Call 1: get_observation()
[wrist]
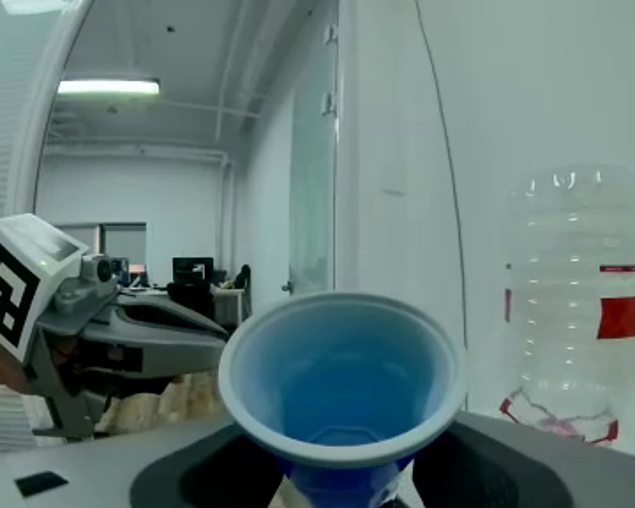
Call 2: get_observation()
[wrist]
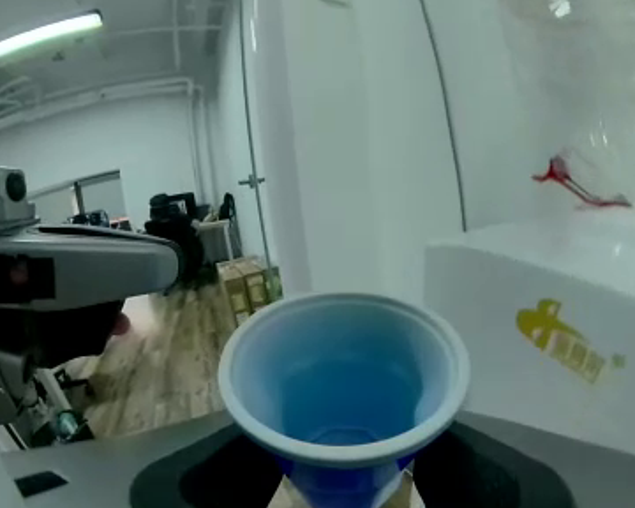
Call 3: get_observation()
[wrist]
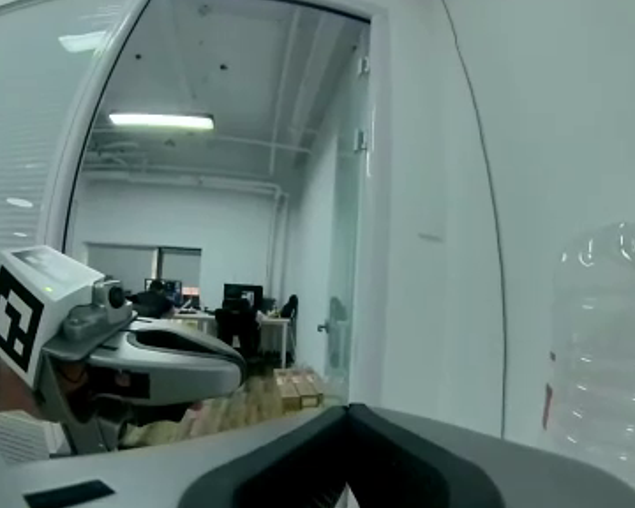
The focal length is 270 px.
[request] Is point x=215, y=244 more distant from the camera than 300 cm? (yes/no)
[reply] Yes
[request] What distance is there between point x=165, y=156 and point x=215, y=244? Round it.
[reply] 167 cm
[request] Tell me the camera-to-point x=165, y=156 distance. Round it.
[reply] 397 cm
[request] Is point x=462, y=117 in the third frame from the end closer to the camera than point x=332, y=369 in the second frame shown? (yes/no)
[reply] No
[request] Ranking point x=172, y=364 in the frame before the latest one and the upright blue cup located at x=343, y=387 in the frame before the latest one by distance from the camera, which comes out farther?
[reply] Point x=172, y=364 in the frame before the latest one
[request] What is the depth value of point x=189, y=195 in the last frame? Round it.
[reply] 414 cm
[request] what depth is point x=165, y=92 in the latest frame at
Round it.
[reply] 304 cm
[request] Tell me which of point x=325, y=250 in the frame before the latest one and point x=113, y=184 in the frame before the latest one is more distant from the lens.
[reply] Point x=113, y=184 in the frame before the latest one
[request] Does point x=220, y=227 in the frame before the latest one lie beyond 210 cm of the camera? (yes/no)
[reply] Yes
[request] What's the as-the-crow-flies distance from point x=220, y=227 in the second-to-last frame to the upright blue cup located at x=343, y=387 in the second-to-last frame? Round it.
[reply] 381 cm
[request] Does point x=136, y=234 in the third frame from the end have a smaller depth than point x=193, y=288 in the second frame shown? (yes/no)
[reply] No
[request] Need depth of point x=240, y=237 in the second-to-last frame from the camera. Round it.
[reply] 342 cm
